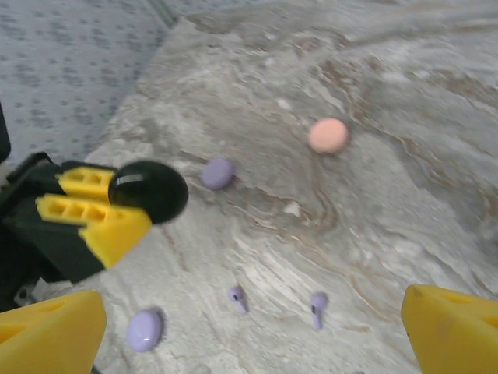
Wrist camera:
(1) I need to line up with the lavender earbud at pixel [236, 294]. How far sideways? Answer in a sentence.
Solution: It comes to 1.8 cm to the left.
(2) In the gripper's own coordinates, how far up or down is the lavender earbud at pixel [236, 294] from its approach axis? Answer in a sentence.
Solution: Shift 19.1 cm down.
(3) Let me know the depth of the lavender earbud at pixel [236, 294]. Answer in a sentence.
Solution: It's 34.9 cm away.
